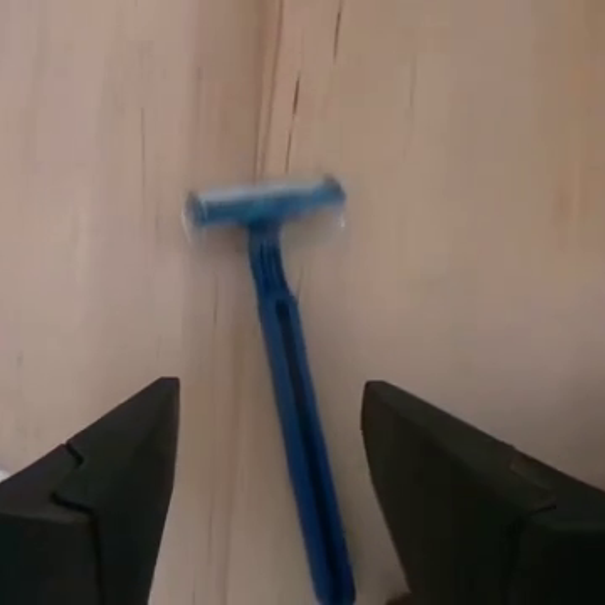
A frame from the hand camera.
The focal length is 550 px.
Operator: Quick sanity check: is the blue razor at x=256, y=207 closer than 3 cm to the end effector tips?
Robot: No
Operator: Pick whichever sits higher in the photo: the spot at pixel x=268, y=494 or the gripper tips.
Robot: The gripper tips
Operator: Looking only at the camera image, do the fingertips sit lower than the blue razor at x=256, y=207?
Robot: Yes
